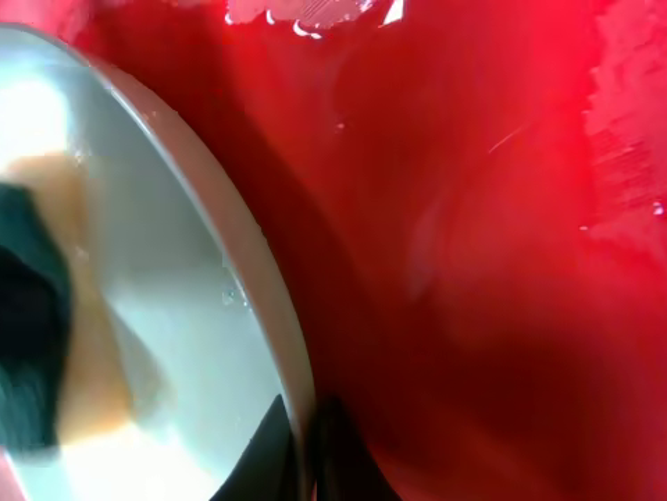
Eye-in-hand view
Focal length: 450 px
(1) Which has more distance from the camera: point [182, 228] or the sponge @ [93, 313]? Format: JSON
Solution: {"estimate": "sponge @ [93, 313]"}
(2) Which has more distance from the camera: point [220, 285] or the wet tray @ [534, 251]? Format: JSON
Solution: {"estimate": "point [220, 285]"}
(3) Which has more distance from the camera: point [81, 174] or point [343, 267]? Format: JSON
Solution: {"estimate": "point [81, 174]"}
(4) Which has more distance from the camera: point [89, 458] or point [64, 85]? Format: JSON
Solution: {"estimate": "point [89, 458]"}
